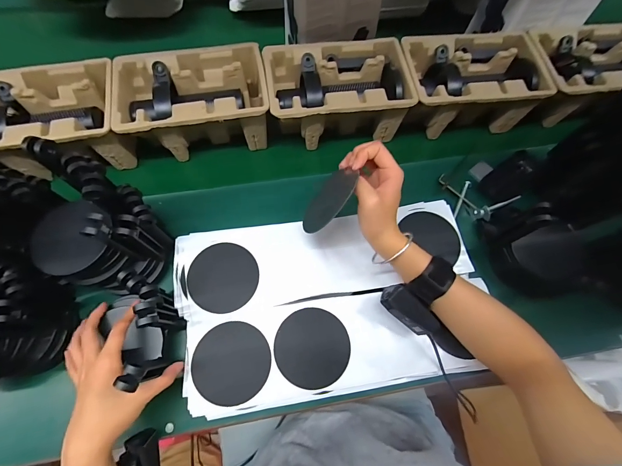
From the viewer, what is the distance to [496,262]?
48.1cm

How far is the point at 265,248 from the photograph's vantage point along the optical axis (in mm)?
437

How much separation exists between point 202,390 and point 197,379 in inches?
0.56

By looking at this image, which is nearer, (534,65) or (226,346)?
(226,346)

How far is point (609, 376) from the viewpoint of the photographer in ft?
2.26

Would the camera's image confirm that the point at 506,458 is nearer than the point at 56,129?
No

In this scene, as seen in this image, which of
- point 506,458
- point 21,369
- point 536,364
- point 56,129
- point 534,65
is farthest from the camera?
point 506,458

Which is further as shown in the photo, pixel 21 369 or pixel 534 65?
pixel 534 65

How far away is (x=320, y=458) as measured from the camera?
0.36m

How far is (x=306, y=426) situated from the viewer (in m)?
0.45

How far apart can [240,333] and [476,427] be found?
65.6cm

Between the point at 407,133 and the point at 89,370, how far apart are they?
0.58m

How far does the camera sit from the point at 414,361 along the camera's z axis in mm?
402

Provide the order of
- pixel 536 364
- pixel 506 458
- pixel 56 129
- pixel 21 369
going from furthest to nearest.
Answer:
pixel 506 458 > pixel 56 129 > pixel 21 369 > pixel 536 364

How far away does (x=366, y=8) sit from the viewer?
524mm

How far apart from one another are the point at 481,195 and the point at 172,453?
1073 millimetres

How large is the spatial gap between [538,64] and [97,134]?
0.69m

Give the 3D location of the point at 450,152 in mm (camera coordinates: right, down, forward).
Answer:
(274, -158, 612)

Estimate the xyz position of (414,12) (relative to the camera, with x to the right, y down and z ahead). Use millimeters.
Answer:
(224, -480, 676)

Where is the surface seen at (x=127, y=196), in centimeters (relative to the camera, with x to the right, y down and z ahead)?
(-21.7, -4.4, 36.8)

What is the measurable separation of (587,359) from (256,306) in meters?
0.80

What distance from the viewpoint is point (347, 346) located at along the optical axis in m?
0.39

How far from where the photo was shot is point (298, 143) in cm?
56.3
